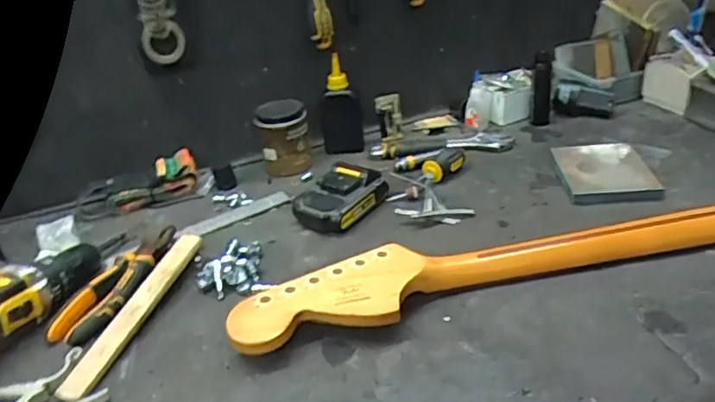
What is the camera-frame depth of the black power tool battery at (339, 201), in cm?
65.1
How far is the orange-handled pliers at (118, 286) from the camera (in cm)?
56.8
